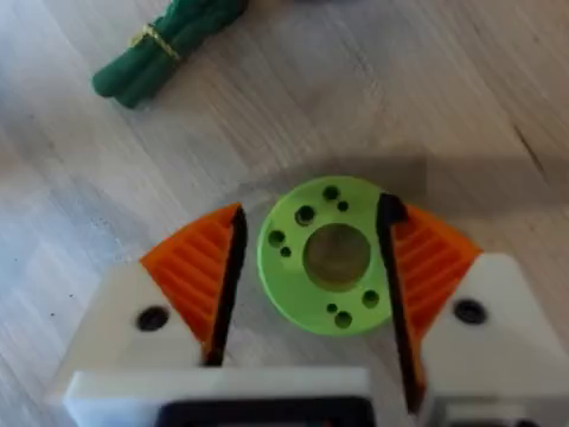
(1) nearer the camera? pixel <355, 317> or pixel <17, 319>
Tell me briefly.
Solution: pixel <355, 317>
(2) Distance, pixel <320, 240> to pixel <337, 344>? Tell me briefly.
Solution: Looks like 6.6 cm.
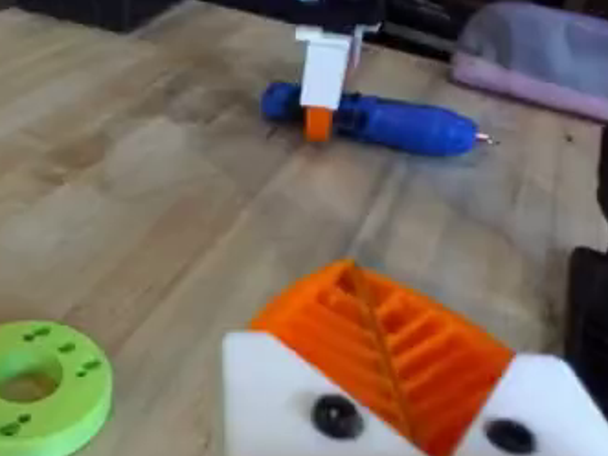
(3) nearer the camera? pixel <90, 451> or pixel <528, 217>
Tell me briefly.
Solution: pixel <90, 451>
(4) Distance, pixel <90, 451> to pixel <495, 289>? Tell me briefly.
Solution: Looks like 33.0 cm.
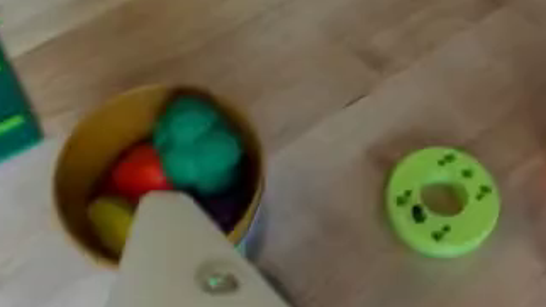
(5) nearer the camera? pixel <78, 302> or pixel <217, 39>
Tell me briefly.
Solution: pixel <78, 302>
(6) Distance, pixel <78, 302> to pixel <324, 206>? Tell me briefly.
Solution: Looks like 20.9 cm.
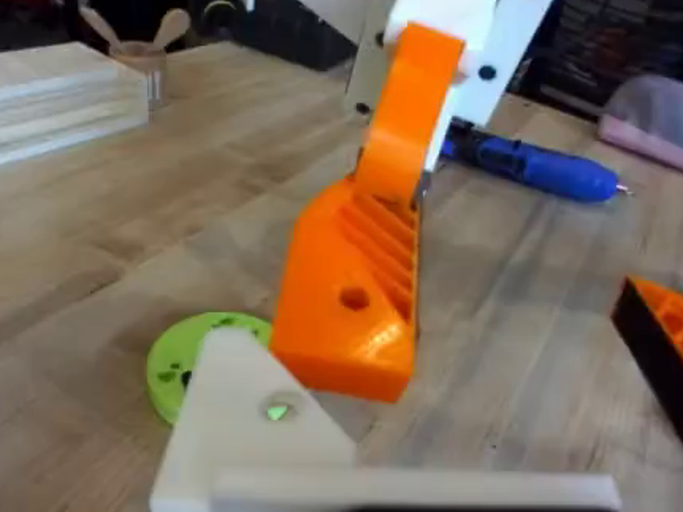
(7) nearer the camera? the wooden block @ <16, 94> or pixel <387, 463>
Tell me briefly.
Solution: pixel <387, 463>
(8) Distance, pixel <549, 469> to the blue screwdriver @ <533, 164>? Tell me briefly.
Solution: Looks like 40.0 cm.
